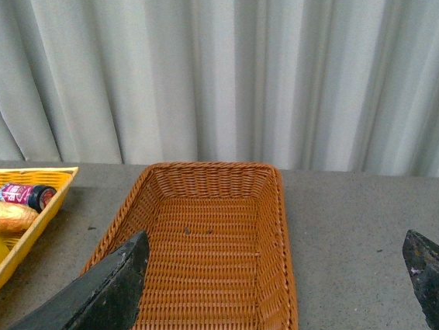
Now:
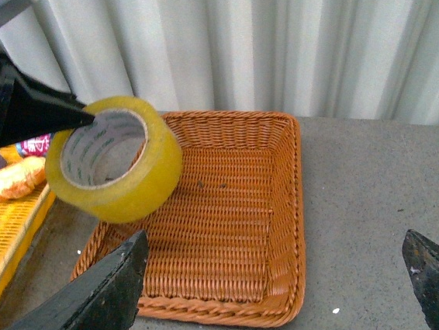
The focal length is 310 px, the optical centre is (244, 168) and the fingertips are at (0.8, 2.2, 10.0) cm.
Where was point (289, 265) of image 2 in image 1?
[280, 301]
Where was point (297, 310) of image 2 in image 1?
out of view
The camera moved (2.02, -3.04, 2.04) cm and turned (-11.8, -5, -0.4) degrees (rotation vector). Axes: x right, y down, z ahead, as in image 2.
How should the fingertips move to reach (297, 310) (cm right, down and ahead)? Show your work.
In image 1: out of view, so can't triangulate
Estimated depth ≈ 29.3 cm
Right of the camera ≈ 5.0 cm
Down from the camera ≈ 13.6 cm
Offset = (right, down, depth) − fingertips = (5.0, 13.6, 29.3) − (0.8, 2.2, 10.0) = (4.2, 11.4, 19.3) cm
Between the fingers? no
